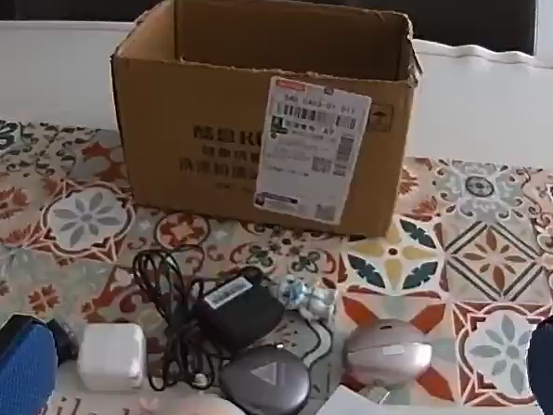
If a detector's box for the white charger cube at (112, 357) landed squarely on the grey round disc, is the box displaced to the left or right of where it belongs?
right
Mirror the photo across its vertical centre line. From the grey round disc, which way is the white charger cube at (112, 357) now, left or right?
right
